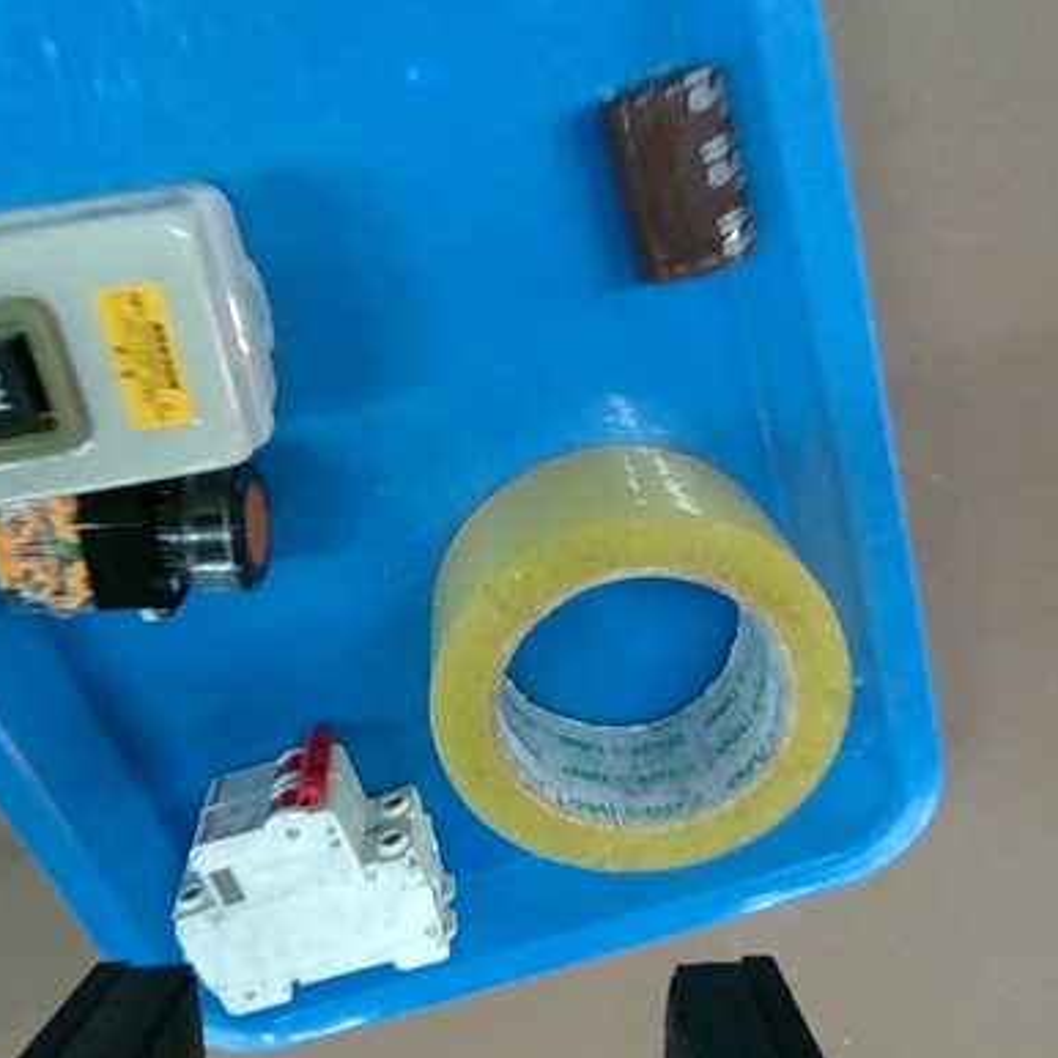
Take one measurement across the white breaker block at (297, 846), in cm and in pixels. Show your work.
True size ≈ 6.9 cm
Edge pixels: (274, 762), (333, 976)
Size in the image = √((333 - 274)² + (976 - 762)²) = 222 px
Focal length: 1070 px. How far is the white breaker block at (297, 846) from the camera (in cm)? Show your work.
Distance from the camera = focal length × true size / size in the image = 1070 × 6.9 / 222 = 33.3 cm
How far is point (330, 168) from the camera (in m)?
0.26
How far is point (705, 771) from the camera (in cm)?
30.9
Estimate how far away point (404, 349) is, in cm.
27.7
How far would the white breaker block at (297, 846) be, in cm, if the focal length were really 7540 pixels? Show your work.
Distance from the camera = focal length × true size / size in the image = 7540 × 6.9 / 222 = 234.4 cm
